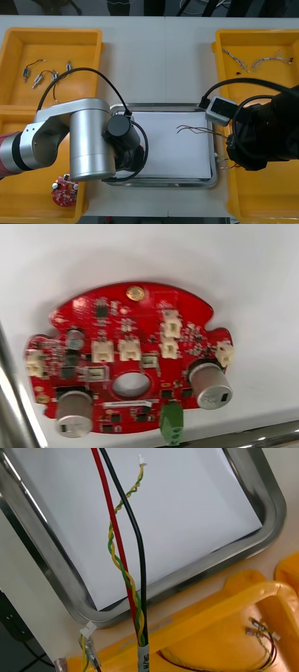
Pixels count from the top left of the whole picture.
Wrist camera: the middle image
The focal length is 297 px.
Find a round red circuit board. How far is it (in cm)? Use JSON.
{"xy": [130, 361], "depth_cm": 13.2}
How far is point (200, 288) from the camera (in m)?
0.13
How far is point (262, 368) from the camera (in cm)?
15.6
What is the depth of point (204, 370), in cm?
13.4
